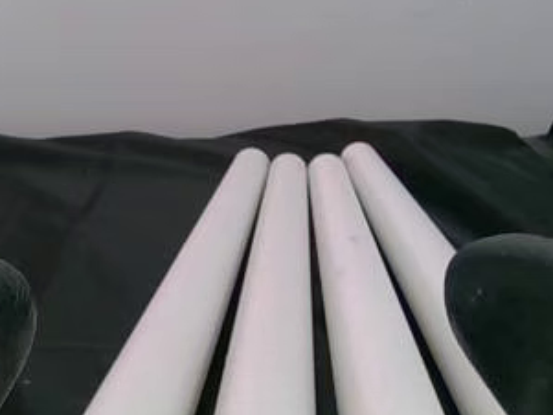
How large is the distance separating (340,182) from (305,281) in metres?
0.137

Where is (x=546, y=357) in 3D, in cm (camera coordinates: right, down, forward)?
(2.8, 1.5, 8.1)

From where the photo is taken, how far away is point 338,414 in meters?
0.243

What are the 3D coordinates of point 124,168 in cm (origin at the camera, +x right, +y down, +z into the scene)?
(-11.5, -3.0, 54.9)

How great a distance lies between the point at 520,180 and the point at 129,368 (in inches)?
13.76

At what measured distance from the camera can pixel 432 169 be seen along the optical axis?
1.709 feet

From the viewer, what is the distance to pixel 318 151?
1.879 feet

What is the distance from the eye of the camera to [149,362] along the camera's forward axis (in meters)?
0.248

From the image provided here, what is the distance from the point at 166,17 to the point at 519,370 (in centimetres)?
55.4

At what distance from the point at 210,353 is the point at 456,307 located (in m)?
0.177

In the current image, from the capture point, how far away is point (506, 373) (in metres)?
0.089

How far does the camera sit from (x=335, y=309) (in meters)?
0.290

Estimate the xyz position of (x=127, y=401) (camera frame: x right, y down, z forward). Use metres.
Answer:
(-0.046, 0.060, 0.228)

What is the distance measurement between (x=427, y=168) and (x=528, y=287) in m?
0.446

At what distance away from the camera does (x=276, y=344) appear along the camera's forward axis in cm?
25.0

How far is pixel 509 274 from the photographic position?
90 millimetres

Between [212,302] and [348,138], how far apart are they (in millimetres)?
317

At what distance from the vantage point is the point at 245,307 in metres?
0.280
